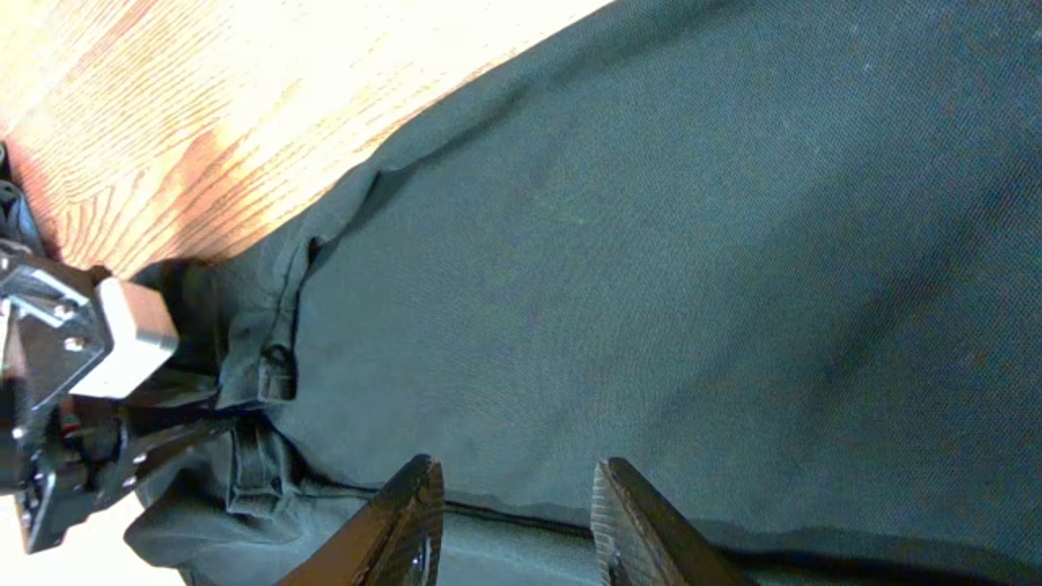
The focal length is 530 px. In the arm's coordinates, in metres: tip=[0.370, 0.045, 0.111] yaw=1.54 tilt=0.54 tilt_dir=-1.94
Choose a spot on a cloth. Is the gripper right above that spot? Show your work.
Cloth: at (684, 244)
Spot straight below the gripper: (677, 314)
Error right in the image ~ 0.000 m
Error up in the image ~ 0.026 m
Image right, in the arm's axes = (cos(yaw), sin(yaw)) = (cos(1.54), sin(1.54)) = (0.031, 1.000)
Image up, in the arm's axes = (-sin(yaw), cos(yaw)) = (-1.000, 0.031)
Move = error right * image right + error up * image up = 0.000 * (0.031, 1.000) + 0.026 * (-1.000, 0.031) = (-0.026, 0.001) m
Goal = tip + move = (0.370, 0.045) + (-0.026, 0.001) = (0.344, 0.046) m
Length of the move = sqrt((-0.026)**2 + 0.001**2) = 0.026 m
Lined up (within 0.02 m)? 0.026 >= 0.02, so no
